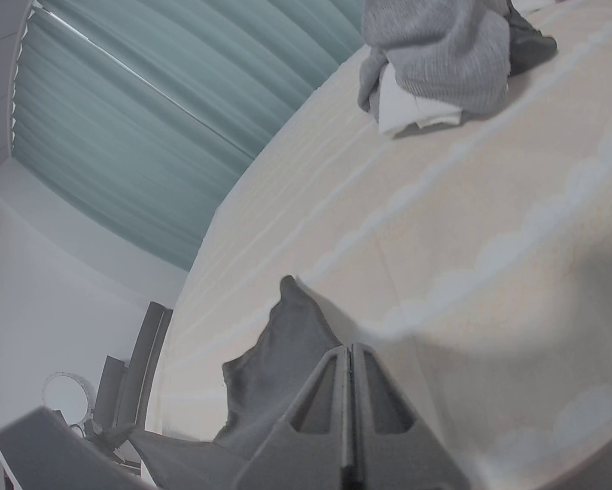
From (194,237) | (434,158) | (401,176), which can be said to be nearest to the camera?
(434,158)

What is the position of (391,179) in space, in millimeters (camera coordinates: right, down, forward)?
(68, -54, 168)

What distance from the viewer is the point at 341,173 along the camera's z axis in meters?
0.247

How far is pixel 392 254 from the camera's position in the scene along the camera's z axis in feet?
0.440

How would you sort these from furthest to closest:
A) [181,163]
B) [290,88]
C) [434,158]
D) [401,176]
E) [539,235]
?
[181,163], [290,88], [401,176], [434,158], [539,235]

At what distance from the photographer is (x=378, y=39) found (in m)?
0.151

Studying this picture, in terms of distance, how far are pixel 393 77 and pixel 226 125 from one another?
1.463 m

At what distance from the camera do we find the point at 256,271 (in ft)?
1.042

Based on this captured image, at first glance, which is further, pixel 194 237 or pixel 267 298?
pixel 194 237

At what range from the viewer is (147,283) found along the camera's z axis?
2.072 meters

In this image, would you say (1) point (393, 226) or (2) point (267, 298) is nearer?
(1) point (393, 226)

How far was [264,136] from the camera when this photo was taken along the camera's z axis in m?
1.373

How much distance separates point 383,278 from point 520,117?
0.140 m

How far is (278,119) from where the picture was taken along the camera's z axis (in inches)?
50.64

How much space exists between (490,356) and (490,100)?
14.4 centimetres

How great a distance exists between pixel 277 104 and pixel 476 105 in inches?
54.67

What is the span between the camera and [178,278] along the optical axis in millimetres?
2371

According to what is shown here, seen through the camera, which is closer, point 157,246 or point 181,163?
point 181,163

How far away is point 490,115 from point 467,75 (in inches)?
1.66

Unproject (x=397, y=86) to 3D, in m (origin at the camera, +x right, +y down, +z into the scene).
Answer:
(0.074, -0.136, 0.152)

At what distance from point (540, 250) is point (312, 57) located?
142.5cm

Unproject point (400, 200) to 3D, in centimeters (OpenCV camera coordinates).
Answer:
(6.8, -3.2, 14.9)

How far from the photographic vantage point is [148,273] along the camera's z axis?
2.119 m
